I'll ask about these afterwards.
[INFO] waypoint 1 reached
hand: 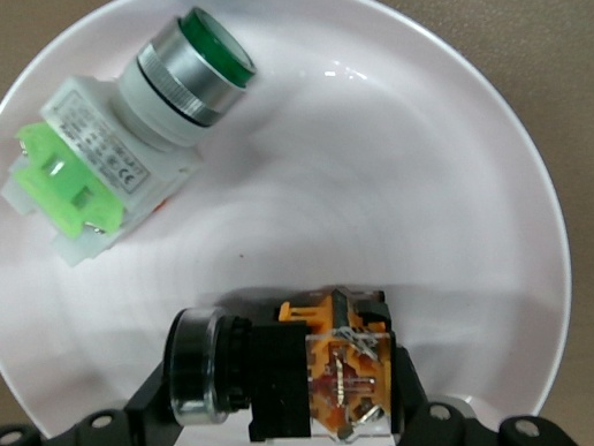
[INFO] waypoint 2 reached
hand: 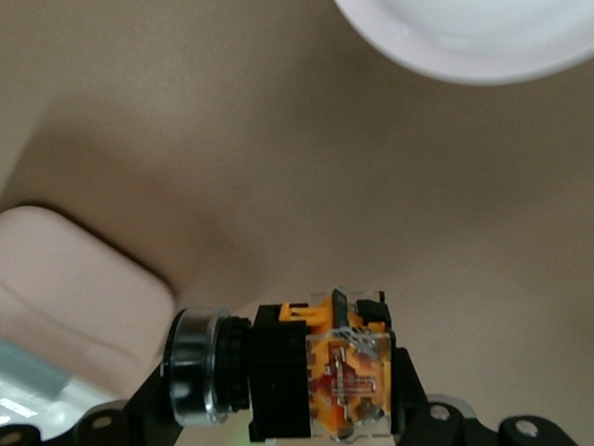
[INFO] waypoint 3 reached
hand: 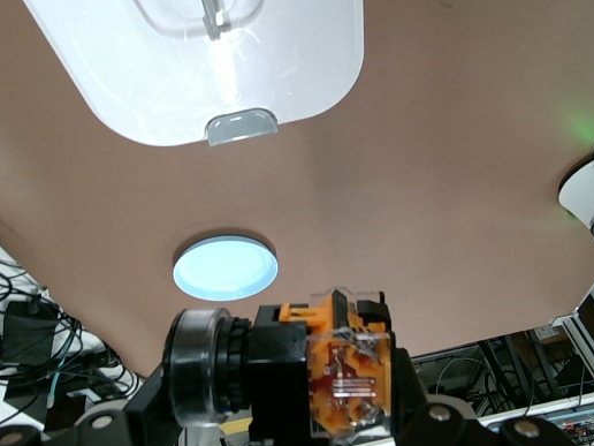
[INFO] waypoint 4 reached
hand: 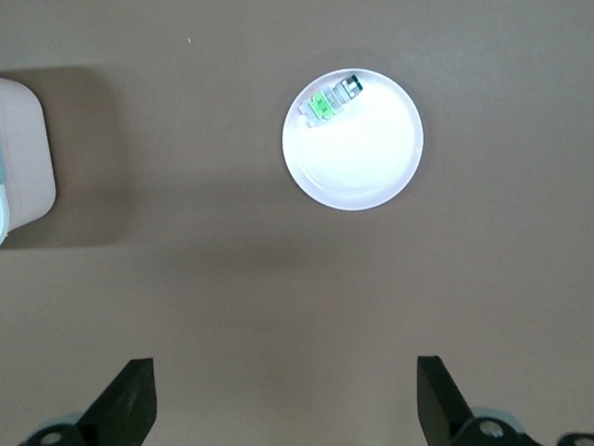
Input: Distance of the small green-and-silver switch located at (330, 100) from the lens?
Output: Depth: 56.0 centimetres.
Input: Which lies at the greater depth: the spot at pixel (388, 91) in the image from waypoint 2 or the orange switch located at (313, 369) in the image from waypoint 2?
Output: The spot at pixel (388, 91) in the image from waypoint 2 is more distant.
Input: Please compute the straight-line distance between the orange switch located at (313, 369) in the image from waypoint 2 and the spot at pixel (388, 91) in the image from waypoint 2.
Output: Around 20.5 centimetres.
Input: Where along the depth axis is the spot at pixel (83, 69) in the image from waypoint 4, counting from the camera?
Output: Approximately 61.8 centimetres.
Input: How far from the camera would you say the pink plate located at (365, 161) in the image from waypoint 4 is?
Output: The depth is 59.6 centimetres.
